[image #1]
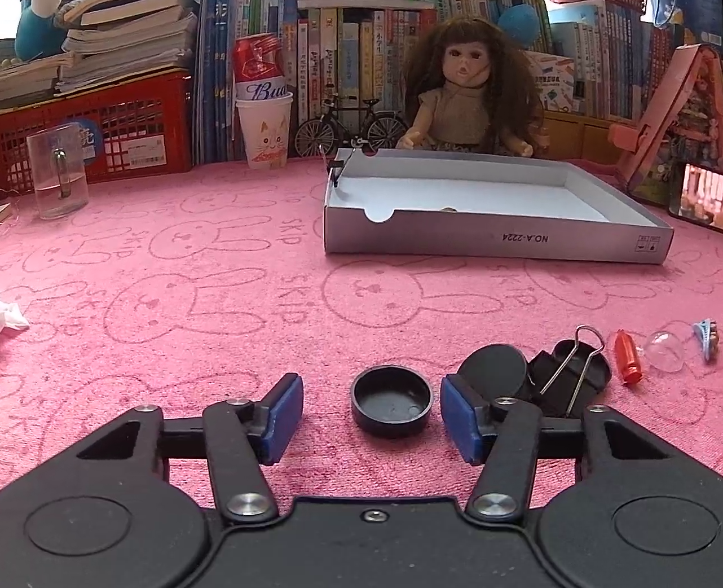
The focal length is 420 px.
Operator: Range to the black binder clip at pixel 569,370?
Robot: The range from the camera to the black binder clip at pixel 569,370 is 0.166 m.
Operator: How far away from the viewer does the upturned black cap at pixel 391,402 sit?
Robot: From the viewpoint of this photo, the upturned black cap at pixel 391,402 is 0.172 m away.
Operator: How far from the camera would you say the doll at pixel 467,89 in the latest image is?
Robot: From where the picture was taken, the doll at pixel 467,89 in the latest image is about 0.504 m away.
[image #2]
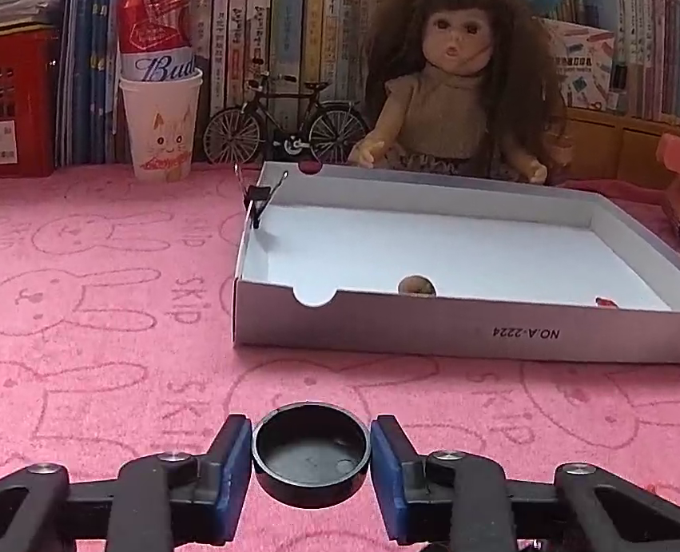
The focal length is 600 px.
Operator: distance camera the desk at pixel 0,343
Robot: Seen from the camera, the desk at pixel 0,343 lies at a depth of 0.270 m.
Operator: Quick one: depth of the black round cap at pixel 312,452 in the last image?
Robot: The black round cap at pixel 312,452 in the last image sits 0.160 m from the camera.
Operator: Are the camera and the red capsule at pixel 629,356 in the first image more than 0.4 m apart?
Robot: no
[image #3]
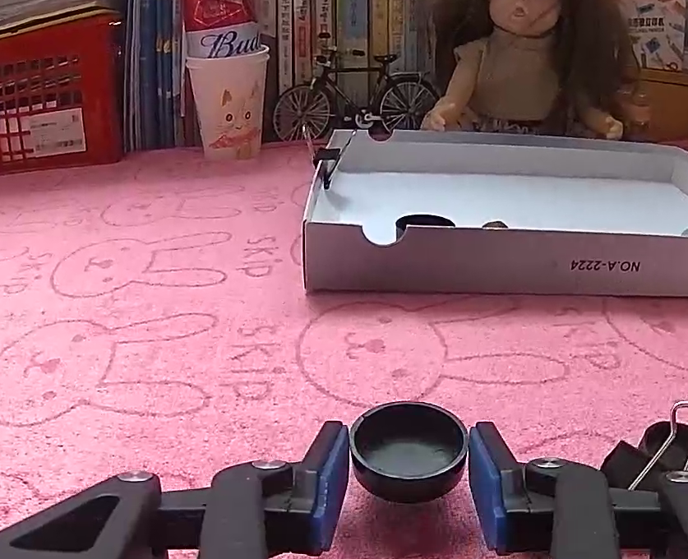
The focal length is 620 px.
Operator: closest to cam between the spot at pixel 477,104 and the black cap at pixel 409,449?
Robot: When the spot at pixel 477,104 and the black cap at pixel 409,449 are compared by distance to the camera, the closer is the black cap at pixel 409,449.
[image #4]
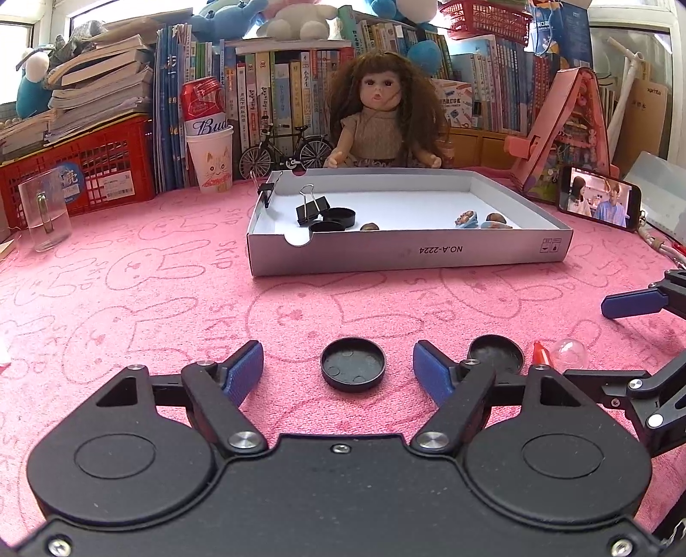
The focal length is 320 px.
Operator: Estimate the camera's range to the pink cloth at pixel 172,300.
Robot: As far as I can tell, the pink cloth at pixel 172,300 is 0.214 m from the camera.
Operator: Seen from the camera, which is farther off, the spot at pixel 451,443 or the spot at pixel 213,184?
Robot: Between the spot at pixel 213,184 and the spot at pixel 451,443, the one that lies farther from the camera is the spot at pixel 213,184.
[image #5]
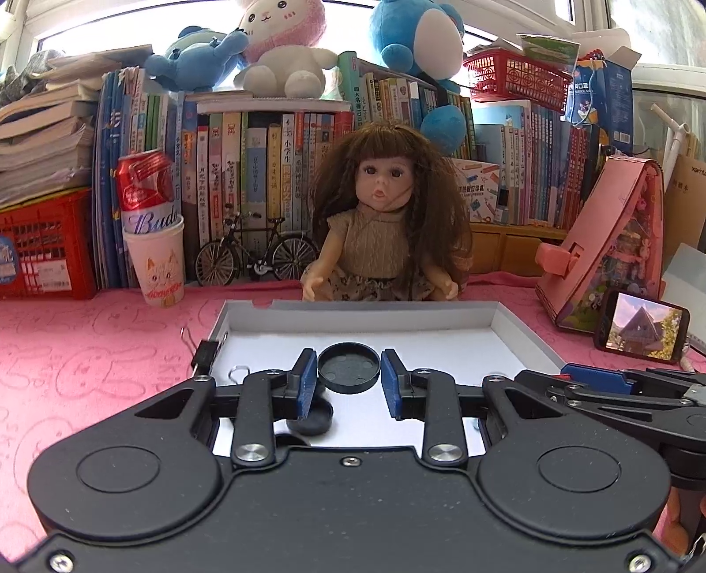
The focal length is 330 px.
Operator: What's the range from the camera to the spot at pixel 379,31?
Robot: The depth of the spot at pixel 379,31 is 0.414 m.
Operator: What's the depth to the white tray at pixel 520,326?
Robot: The estimated depth of the white tray at pixel 520,326 from the camera is 0.312 m.
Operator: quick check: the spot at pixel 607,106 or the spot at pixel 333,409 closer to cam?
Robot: Of the spot at pixel 607,106 and the spot at pixel 333,409, the shallower in depth is the spot at pixel 333,409.
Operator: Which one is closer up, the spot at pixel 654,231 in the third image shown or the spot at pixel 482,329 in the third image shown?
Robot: For the spot at pixel 654,231 in the third image shown versus the spot at pixel 482,329 in the third image shown, closer to the camera is the spot at pixel 482,329 in the third image shown.
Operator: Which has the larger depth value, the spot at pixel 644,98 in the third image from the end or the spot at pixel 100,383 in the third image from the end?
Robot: Of the spot at pixel 644,98 in the third image from the end and the spot at pixel 100,383 in the third image from the end, the one sitting further away is the spot at pixel 644,98 in the third image from the end.
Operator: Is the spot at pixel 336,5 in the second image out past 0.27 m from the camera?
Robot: yes
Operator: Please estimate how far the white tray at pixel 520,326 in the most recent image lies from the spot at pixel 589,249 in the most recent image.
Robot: The distance of the white tray at pixel 520,326 in the most recent image from the spot at pixel 589,249 in the most recent image is about 0.161 m.
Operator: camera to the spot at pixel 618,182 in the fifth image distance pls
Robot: Looking through the camera, the spot at pixel 618,182 in the fifth image is about 0.314 m away.
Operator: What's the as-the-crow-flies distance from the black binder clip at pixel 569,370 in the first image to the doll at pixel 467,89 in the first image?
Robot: The 3D distance between the black binder clip at pixel 569,370 in the first image and the doll at pixel 467,89 in the first image comes to 0.459 m.
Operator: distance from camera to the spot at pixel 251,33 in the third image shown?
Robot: The range from the camera to the spot at pixel 251,33 in the third image shown is 0.510 m.
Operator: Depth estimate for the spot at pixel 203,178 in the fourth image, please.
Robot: The spot at pixel 203,178 in the fourth image has a depth from the camera of 0.455 m.
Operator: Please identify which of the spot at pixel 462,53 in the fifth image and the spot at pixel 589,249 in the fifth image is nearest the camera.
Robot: Of the spot at pixel 462,53 in the fifth image and the spot at pixel 589,249 in the fifth image, the one in front from the camera's view is the spot at pixel 589,249 in the fifth image.
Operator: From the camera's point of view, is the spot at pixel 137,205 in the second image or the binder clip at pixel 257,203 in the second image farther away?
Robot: Between the binder clip at pixel 257,203 in the second image and the spot at pixel 137,205 in the second image, the greater distance from the camera belongs to the spot at pixel 137,205 in the second image.
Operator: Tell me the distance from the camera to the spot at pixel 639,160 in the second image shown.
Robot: The distance from the camera to the spot at pixel 639,160 in the second image shown is 0.655 m.
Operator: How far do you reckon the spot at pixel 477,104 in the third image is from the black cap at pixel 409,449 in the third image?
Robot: The estimated distance from the black cap at pixel 409,449 in the third image to the spot at pixel 477,104 in the third image is 0.450 m.
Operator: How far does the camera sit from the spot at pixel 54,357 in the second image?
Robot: The spot at pixel 54,357 in the second image has a depth from the camera of 0.266 m.
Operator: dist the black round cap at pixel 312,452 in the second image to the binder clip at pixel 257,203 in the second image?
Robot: Going straight from the black round cap at pixel 312,452 in the second image to the binder clip at pixel 257,203 in the second image covers 0.258 m.
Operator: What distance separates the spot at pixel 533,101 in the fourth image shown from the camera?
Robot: Looking through the camera, the spot at pixel 533,101 in the fourth image shown is about 0.602 m away.
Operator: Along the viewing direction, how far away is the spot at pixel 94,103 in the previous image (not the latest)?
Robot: The z-distance from the camera to the spot at pixel 94,103 in the previous image (not the latest) is 0.356 m.
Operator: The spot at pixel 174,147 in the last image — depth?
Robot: The depth of the spot at pixel 174,147 in the last image is 0.362 m.
